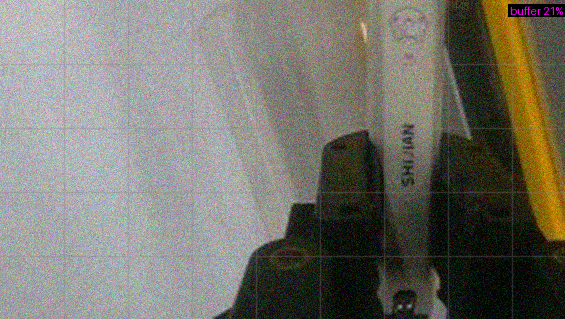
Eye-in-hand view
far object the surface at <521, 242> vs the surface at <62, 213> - The surface at <62, 213>.
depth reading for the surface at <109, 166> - 257 millimeters.
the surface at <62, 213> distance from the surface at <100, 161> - 29 millimeters.
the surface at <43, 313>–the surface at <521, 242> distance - 240 millimeters.
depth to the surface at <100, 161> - 256 millimeters.
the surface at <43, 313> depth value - 254 millimeters.
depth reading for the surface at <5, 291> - 251 millimeters.
